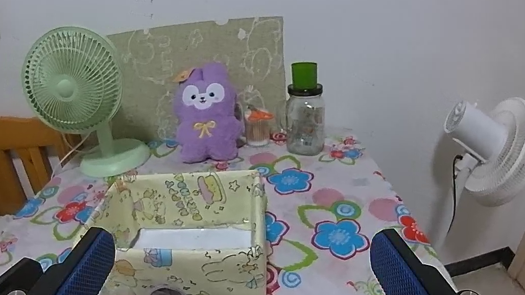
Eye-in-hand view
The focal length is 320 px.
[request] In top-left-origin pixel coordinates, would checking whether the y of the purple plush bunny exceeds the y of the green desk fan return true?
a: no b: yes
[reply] b: yes
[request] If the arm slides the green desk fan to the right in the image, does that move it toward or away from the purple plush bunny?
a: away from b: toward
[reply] b: toward
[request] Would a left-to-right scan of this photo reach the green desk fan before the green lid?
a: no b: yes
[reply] b: yes
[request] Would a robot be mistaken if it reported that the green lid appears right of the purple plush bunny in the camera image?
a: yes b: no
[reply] b: no
